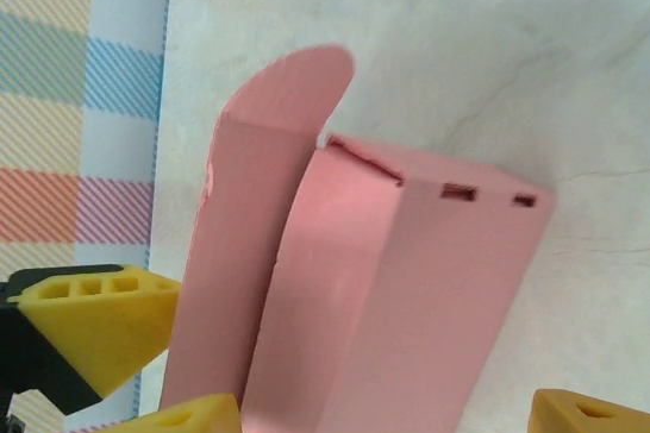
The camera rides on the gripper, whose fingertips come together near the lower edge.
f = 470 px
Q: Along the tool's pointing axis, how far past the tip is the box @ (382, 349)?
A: 62mm or so.
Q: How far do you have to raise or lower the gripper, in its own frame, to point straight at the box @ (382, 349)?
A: Shift 33mm down.
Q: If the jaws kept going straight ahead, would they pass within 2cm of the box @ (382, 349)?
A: no
